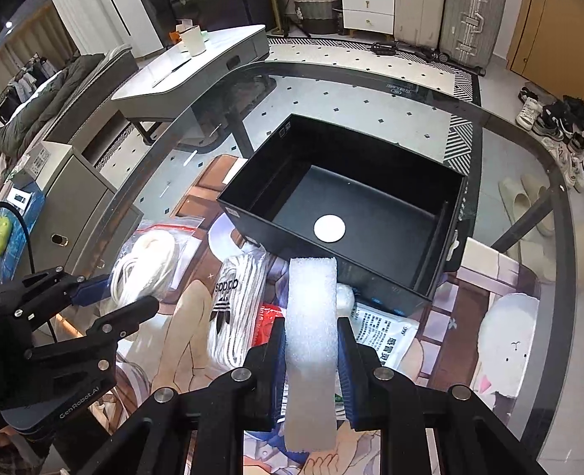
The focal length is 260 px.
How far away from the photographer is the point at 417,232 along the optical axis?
0.23m

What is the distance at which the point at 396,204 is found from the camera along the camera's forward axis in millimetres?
253

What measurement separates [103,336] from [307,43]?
1916mm

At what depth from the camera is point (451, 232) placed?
15.7 cm

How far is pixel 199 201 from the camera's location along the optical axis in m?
0.30

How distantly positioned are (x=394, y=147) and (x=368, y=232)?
87mm

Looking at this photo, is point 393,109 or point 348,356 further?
point 393,109

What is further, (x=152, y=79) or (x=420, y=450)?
(x=152, y=79)

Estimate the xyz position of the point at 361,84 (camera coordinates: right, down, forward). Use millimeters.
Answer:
(121, -286, 403)

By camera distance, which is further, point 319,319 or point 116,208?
point 116,208

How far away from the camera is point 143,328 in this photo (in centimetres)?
23.9

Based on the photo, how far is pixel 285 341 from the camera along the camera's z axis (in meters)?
0.10

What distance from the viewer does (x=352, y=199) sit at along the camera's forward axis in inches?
10.37

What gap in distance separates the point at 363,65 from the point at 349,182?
1312 mm

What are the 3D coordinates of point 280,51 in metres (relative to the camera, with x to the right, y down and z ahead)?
(-0.102, -1.249, 1.395)

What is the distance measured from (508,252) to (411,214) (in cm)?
64.0

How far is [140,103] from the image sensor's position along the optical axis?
2.672 feet
